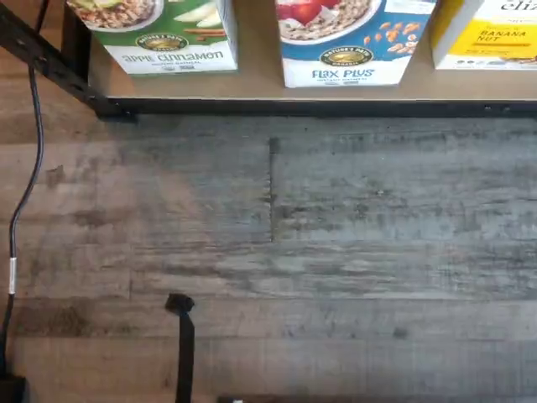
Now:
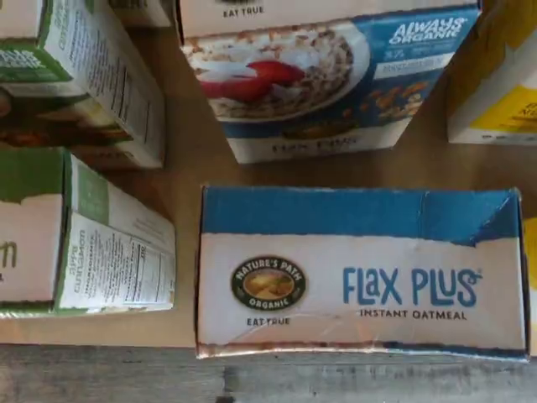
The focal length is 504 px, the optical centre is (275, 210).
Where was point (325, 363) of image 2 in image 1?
[342, 133]
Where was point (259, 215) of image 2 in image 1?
out of view
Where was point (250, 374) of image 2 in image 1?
[288, 142]
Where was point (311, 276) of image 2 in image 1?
out of view
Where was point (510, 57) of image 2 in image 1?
out of view
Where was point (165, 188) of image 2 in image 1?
out of view
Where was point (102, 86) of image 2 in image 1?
out of view
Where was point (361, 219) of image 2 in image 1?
out of view
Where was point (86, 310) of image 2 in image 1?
out of view
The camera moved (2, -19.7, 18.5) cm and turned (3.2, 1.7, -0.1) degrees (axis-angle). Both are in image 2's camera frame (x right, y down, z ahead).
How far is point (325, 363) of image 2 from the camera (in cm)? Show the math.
Same point in image 1: (342, 133)
Lens distortion: small
With the camera's turn undone = (342, 133) rotated by (-3.2, -1.7, 0.1) degrees = (327, 162)
Parallax in y = 162 - 363 = -201 px
Pixels from centre = 162 - 210 = -48 px
Depth = (focal length * move down - pixels from centre * move ahead) / parallax = (504 * (-19.7) - (-48) * 18.5) / (-201) = (-9928.8 - (-888)) / (-201) = -9040.8 / (-201) = 45.0 cm
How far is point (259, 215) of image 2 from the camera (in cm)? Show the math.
Same point in image 1: out of view, so can't triangulate
Depth ~ 19.8 cm
